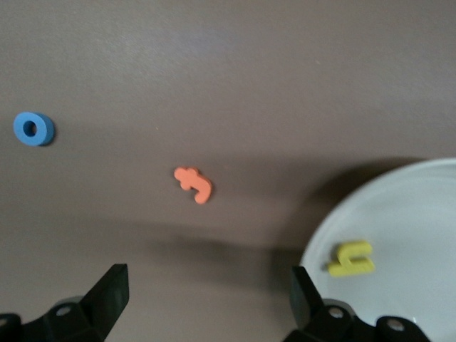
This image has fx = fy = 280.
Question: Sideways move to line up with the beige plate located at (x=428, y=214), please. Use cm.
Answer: 15.9 right

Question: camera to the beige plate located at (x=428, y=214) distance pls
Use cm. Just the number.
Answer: 20.3

